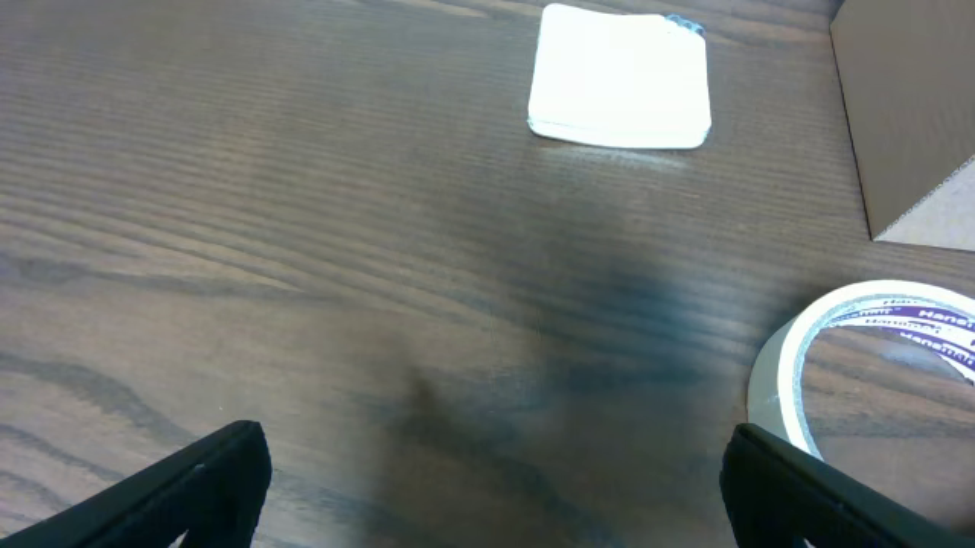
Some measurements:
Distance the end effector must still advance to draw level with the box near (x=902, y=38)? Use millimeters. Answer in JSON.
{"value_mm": 144}
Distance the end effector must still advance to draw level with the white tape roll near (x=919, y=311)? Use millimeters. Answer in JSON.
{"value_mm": 72}
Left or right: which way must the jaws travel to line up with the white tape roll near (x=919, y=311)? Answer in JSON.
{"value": "right"}
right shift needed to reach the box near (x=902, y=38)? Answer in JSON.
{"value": true}
